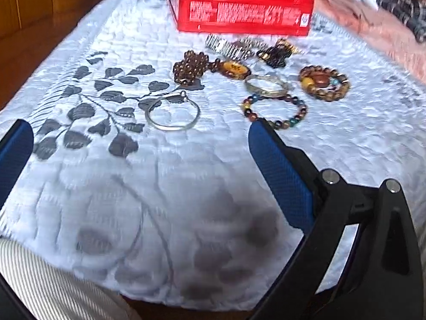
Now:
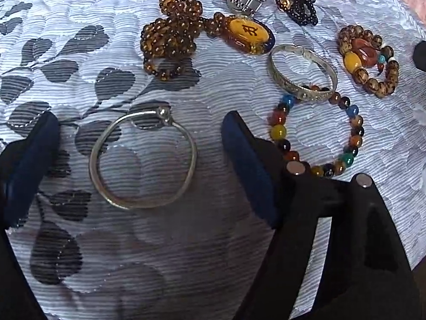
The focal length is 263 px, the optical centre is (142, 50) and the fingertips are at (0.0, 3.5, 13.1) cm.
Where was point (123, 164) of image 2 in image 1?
[162, 114]
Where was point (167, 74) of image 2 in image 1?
[186, 83]
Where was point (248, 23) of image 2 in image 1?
[235, 64]
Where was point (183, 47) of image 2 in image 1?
[195, 72]
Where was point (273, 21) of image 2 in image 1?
[254, 66]
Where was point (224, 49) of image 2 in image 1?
[220, 77]
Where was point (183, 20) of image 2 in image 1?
[196, 62]
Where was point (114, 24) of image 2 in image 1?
[158, 64]
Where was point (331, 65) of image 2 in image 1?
[290, 86]
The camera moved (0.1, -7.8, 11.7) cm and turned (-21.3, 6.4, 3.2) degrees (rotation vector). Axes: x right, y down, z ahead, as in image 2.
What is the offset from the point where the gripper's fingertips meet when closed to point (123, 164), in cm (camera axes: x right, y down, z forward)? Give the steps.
Match in image 1: (162, 114)
Lens distortion: small
With the camera's turn undone = (162, 114) rotated by (21.3, -6.4, -3.2) degrees = (133, 14)
Parallax in y = 14 - 164 = -150 px
Pixels from centre = 14 - 50 = -36 px
Depth = (focal length · move down - pixels from centre · move ahead) / parallax = (263 · (-7.8) - (-36) · 11.7) / (-150) = (-2051.4 - (-421.2)) / (-150) = -1630.2 / (-150) = 10.9 cm
Right of the camera ≈ -0.8 cm
Down from the camera ≈ 5.1 cm
Offset = (right, down, depth) - fingertips = (-0.8, 5.1, 10.9) - (0.0, 3.5, 13.1) = (-0.8, 1.6, -2.2) cm
If I closed now, would that point be between the fingertips? yes
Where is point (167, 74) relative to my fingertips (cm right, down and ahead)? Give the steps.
Match in image 1: (186, 83)
Lens distortion: small
With the camera's turn undone = (186, 83) rotated by (21.3, -6.4, -3.2) degrees = (156, -18)
Parallax in y = -18 - 74 = -92 px
Pixels from centre = -18 - 50 = -68 px
Depth = (focal length · move down - pixels from centre · move ahead) / parallax = (263 · (-7.8) - (-68) · 11.7) / (-92) = (-2051.4 - (-795.6)) / (-92) = -1255.8 / (-92) = 13.7 cm
Right of the camera = (x - centre x) · depth / focal length = (167 - 142) · 13.7 / 263 = 1.3 cm
Down from the camera = (y - centre y) · depth / focal length = (74 - 50) · 13.7 / 263 = 1.3 cm
Offset = (right, down, depth) - fingertips = (1.3, 1.3, 13.7) - (0.0, 3.5, 13.1) = (1.3, -2.2, 0.6) cm
If I closed now, would that point be between the fingertips? no
